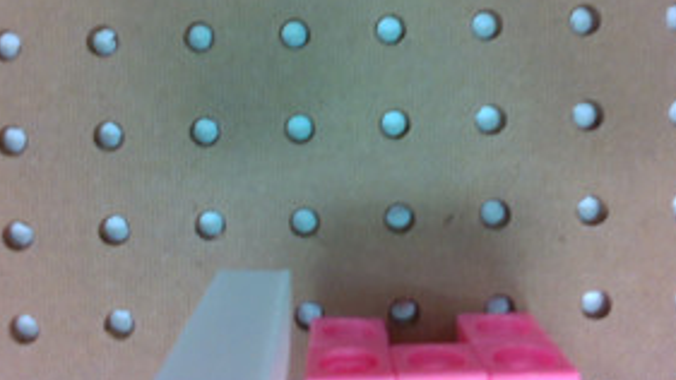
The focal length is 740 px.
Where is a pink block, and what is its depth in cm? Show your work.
Position in the image: (434, 359)
Opposite edges: (395, 367), (484, 367)
Apparent span = 484 − 395 = 89 px
Real span ≈ 1.9 cm
Depth = focal length × real span / apparent span = 740 × 1.9 / 89 = 15.8 cm
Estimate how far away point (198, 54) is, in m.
0.195
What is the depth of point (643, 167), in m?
0.195
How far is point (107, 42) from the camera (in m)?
0.197
